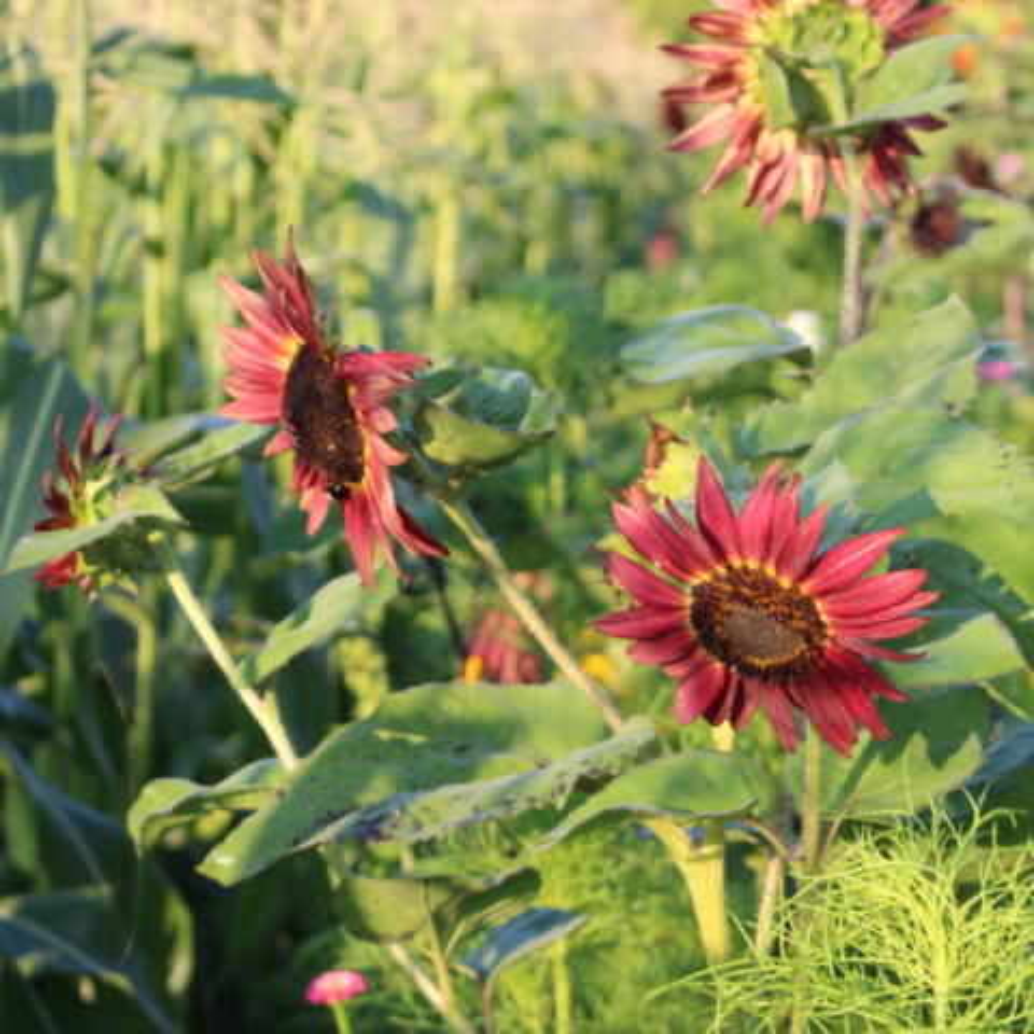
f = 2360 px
Q: Edge to edge, how wide is the drooping sunflower @ (763, 610)? Round it. Say it as you would aloud.
A: Eleven centimetres
Q: Work out how long the large green leaf @ (434, 770) is. Round it. Say it as you would aloud.
A: Seventeen centimetres
Q: How big is the flower center disk florets @ (324, 421) along its longest side? Round it. Say it as you would aloud.
A: Six centimetres
Q: Tell me how far into the scene the flower center disk florets @ (324, 421) sits, measured from the camera. Round it. Say it as you would aloud.
A: Eighty-five centimetres
Q: How long is the sunflower with dark center @ (322, 410) physically? Round it. Say it as you would aloud.
A: Thirteen centimetres
Q: Tell me the distance between the camera and the large green leaf @ (434, 770). Round it. Say it as you would aloud.
A: Eighty-seven centimetres
